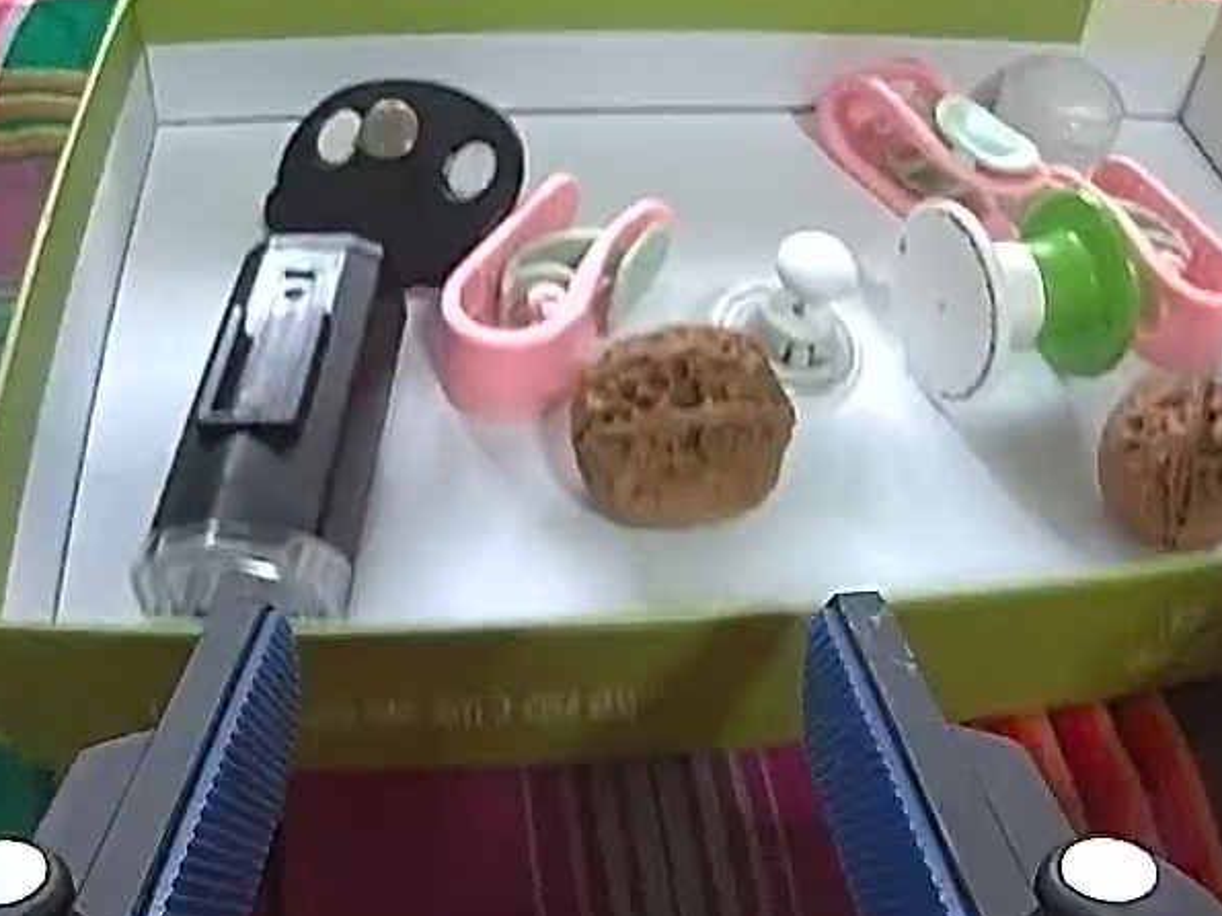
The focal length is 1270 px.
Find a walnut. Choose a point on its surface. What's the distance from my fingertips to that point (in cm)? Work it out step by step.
Where the fingertips would meet: pixel (544, 633), depth ≈ 13.1 cm
Walnut: pixel (678, 413), depth ≈ 17.2 cm
Forward = object depth - fingertip depth = 17.2 - 13.1 = 4.1 cm
Right of the fingertips ≈ 1.8 cm
Down from the fingertips ≈ -2.0 cm
Distance = √(forward² + right² + down²) = √(4.1² + 1.8² + (-2.0)²) = 4.9 cm
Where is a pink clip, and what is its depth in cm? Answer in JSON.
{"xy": [508, 358], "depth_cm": 19.2}
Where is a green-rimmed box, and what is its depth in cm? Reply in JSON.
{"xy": [520, 627], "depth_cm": 13.6}
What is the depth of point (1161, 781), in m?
0.158
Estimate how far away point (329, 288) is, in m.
0.191
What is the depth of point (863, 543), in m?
0.188
